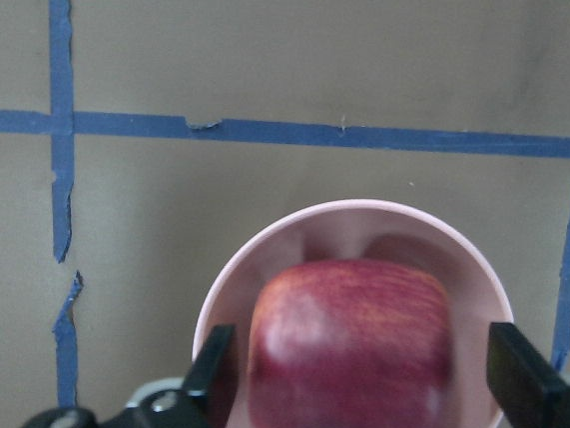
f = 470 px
Figure out the distance from the fingertips to the bowl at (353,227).
Roughly 70 millimetres.
Is the apple positioned less than 30 millimetres from the arm's fingertips?
Yep.
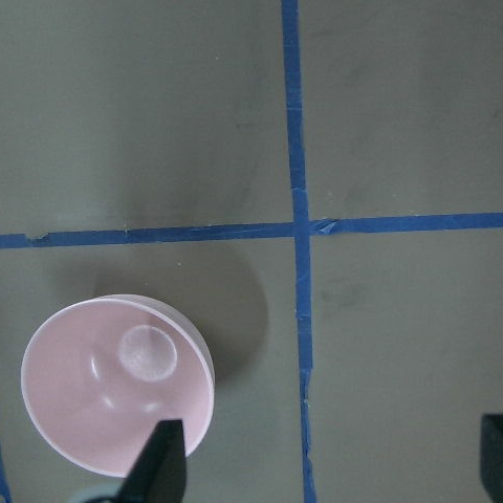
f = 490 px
Figure out the distance from the fingertips to the bowl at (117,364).
Roughly 234 millimetres.
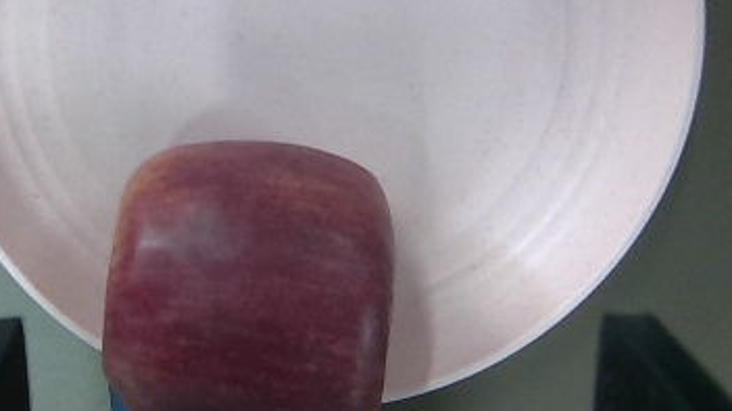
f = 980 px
Figure out the distance from the fingertips to the apple.
Roughly 45 millimetres.
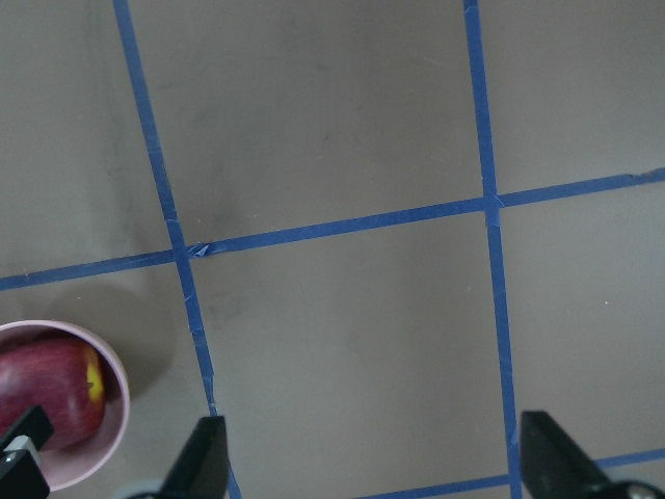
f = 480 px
Figure out the distance from the fingertips to the bowl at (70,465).
Roughly 292 millimetres.
